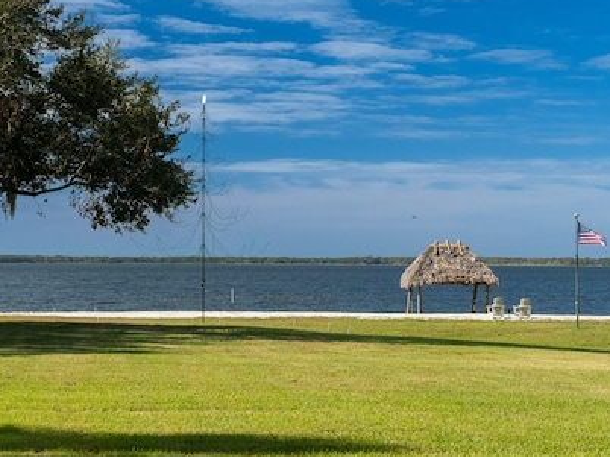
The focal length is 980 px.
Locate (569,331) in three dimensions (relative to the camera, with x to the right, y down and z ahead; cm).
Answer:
(913, 356, 3368)

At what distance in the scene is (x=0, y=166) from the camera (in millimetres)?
24979

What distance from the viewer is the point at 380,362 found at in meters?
19.5

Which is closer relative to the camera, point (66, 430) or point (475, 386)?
point (66, 430)

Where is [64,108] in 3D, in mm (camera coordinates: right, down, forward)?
(-6637, -3307, 27406)

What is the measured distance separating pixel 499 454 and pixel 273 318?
30531 mm

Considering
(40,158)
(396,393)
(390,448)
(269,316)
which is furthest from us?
(269,316)

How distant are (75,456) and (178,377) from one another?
681 cm

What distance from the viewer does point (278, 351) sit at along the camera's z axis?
21.6m

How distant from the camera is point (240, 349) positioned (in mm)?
21670

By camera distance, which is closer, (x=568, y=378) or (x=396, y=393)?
(x=396, y=393)

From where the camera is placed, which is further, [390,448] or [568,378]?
[568,378]

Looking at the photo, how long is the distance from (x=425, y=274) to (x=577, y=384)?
119ft

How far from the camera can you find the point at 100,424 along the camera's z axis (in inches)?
414

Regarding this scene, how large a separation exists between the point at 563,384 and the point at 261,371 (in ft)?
16.6

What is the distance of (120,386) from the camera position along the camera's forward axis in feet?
46.0

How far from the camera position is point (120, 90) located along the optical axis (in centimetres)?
2861

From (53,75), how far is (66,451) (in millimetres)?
20334

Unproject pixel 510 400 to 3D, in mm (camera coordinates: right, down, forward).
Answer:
(2846, 2373, 13526)

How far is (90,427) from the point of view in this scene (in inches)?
404

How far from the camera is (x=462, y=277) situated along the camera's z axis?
2051 inches

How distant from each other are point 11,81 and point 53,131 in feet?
7.17

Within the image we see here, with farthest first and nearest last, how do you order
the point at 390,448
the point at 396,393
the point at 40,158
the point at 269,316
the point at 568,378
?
the point at 269,316 > the point at 40,158 > the point at 568,378 > the point at 396,393 > the point at 390,448
